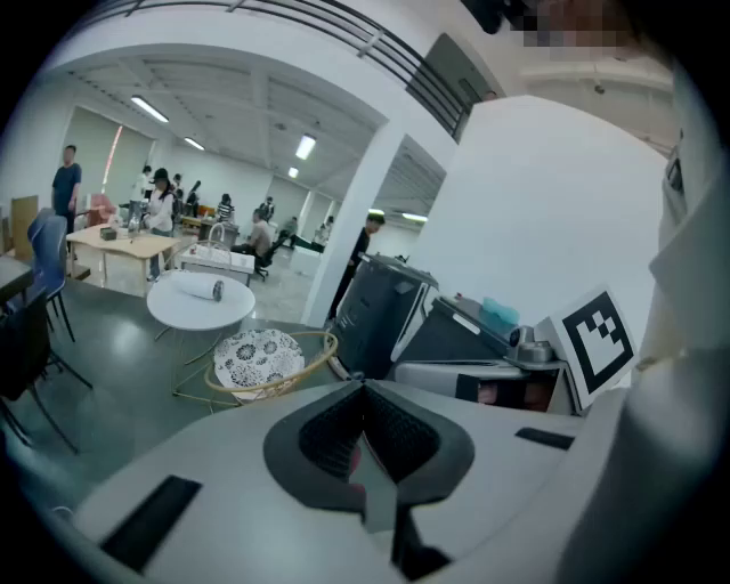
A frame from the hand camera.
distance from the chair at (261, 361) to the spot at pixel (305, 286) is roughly 3.1 m
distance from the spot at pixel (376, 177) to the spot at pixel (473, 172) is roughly 1.1 m
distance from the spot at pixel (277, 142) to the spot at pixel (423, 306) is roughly 4.4 m
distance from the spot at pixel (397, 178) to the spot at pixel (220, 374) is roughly 3.9 m
